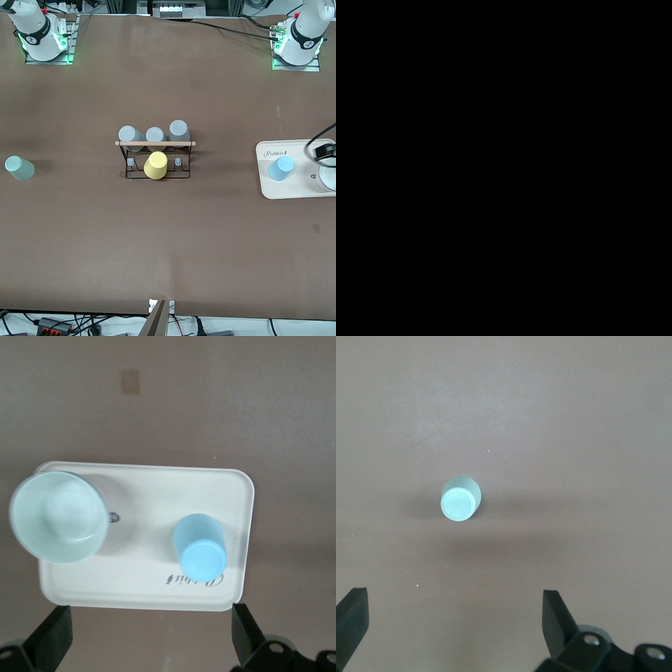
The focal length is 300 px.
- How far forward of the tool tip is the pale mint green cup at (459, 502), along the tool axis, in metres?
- 0.317m
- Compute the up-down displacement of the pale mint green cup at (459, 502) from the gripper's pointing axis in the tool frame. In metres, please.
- 0.002m up
